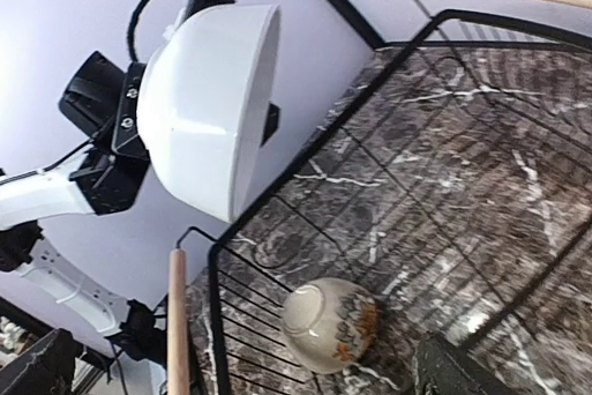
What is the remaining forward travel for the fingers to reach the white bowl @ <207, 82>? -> 0.095 m.
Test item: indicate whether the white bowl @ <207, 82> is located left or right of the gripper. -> Left.
